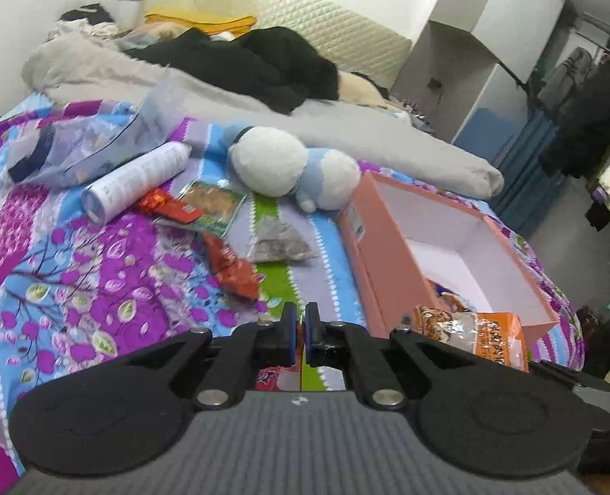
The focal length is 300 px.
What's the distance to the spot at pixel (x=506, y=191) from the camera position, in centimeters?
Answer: 219.5 centimeters
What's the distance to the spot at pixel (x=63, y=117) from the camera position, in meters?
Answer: 0.411 meters
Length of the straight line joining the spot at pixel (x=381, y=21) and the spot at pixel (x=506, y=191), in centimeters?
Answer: 178.1 centimeters
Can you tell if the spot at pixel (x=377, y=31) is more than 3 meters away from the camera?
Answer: no
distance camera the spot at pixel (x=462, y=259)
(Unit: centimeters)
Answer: 63.7 centimeters
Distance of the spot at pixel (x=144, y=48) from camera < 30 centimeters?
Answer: no
